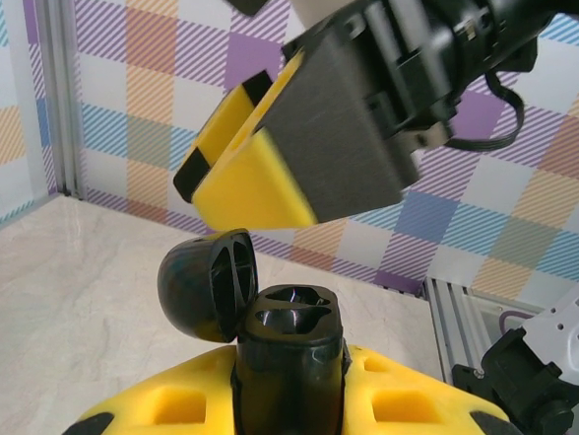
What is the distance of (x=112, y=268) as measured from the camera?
0.584m

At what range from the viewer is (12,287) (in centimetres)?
51.2

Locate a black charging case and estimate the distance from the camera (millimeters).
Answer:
(289,377), 65 millimeters

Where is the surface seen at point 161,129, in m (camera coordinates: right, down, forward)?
(-0.234, -0.161, 0.711)

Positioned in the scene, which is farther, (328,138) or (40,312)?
(40,312)

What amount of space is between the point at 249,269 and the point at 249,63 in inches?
23.60

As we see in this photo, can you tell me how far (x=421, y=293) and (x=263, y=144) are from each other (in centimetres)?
68.8

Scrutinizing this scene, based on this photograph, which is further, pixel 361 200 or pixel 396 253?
pixel 396 253

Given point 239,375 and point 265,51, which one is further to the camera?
point 265,51

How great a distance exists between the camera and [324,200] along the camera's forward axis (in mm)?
124

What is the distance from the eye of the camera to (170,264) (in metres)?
0.076

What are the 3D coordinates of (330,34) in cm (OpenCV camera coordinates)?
(1.2, -5.4, 11.5)

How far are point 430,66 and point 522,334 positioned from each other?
374 mm

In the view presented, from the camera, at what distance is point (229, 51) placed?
0.627 metres

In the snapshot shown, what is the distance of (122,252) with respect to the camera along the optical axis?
0.621m

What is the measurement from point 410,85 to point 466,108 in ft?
1.754

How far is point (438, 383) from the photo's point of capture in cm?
7.2

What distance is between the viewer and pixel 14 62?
23.67 inches
